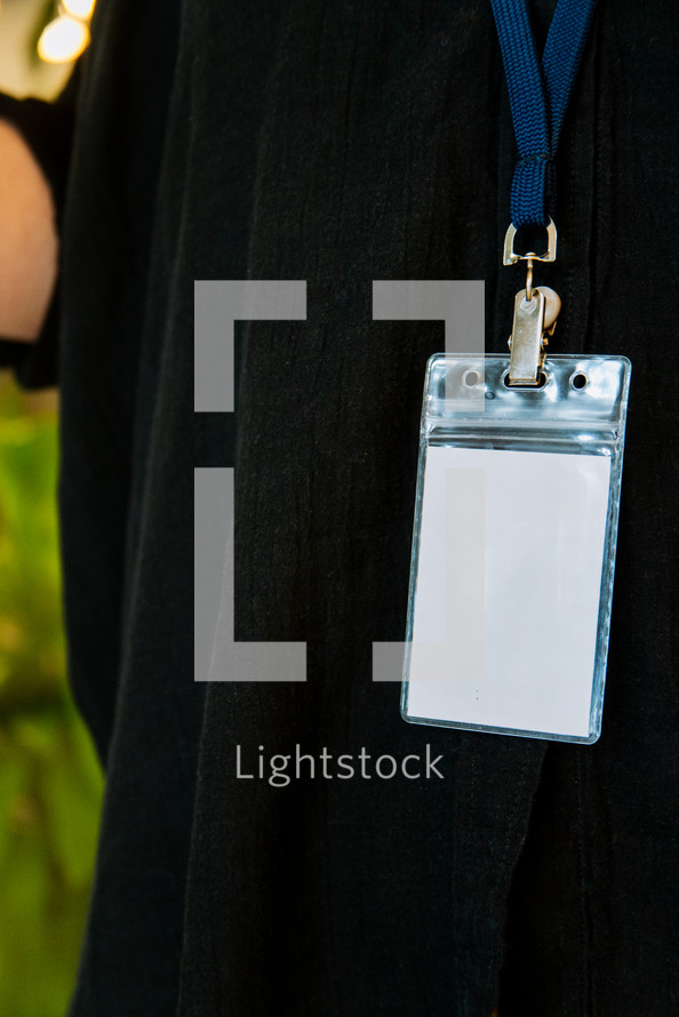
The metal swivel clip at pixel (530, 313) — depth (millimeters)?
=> 349 mm
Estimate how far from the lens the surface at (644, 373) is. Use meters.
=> 0.352 m
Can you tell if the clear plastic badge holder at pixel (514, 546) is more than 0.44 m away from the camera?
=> No
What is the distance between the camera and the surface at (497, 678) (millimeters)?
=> 355 mm
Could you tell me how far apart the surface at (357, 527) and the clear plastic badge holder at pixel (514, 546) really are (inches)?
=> 2.1 in
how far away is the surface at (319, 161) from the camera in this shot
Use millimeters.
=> 390 mm
